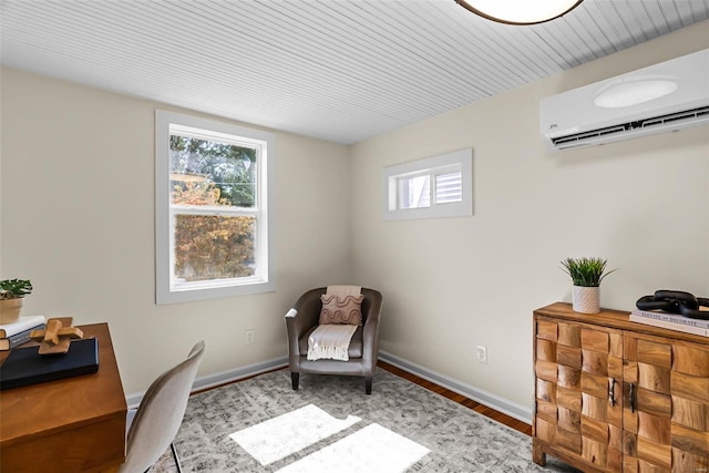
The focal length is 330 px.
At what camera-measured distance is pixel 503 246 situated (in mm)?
2416

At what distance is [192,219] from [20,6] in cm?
165

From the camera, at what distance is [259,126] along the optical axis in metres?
3.13

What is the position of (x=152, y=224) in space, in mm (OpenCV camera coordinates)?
(-1579, -95, 2572)

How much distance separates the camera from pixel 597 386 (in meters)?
1.64

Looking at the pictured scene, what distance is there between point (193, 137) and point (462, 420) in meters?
3.09

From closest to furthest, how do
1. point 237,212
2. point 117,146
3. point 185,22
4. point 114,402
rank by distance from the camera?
point 114,402, point 185,22, point 117,146, point 237,212

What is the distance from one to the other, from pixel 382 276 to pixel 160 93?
2.45 metres

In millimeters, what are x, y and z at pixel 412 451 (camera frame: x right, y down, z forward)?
(347, 1281, 1964)

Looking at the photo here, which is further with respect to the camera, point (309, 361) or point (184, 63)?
point (309, 361)

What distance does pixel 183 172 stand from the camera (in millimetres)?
2818

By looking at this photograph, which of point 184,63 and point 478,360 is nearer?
point 184,63

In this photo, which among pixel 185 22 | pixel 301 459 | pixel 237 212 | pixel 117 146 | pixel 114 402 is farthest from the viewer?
pixel 237 212

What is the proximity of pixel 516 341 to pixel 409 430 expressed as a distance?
97 cm

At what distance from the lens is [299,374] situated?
2.83 meters

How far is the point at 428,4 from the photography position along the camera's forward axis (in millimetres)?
1484

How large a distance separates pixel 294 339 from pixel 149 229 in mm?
1426

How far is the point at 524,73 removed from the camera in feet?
6.97

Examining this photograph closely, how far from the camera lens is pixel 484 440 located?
2.07m

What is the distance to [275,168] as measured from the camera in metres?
3.21

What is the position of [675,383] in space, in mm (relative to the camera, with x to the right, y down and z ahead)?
(1377, 632, 1414)

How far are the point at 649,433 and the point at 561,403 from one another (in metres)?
0.35

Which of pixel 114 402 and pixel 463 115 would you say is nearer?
pixel 114 402
